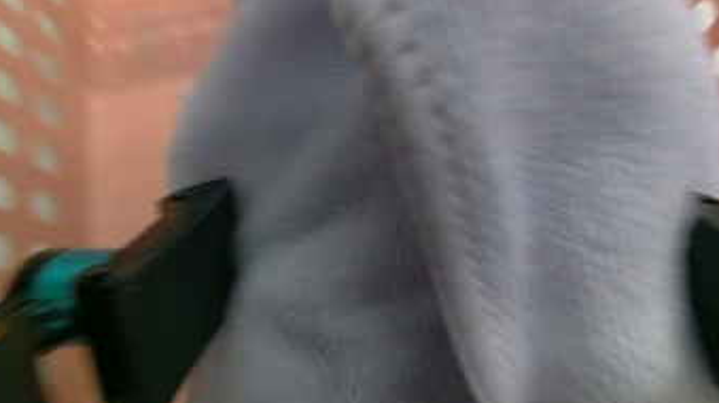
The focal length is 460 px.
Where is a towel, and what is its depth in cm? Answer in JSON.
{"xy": [448, 202], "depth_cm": 7.4}
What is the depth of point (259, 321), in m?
0.09
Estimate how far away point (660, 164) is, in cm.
7.8
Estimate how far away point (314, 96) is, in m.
0.09
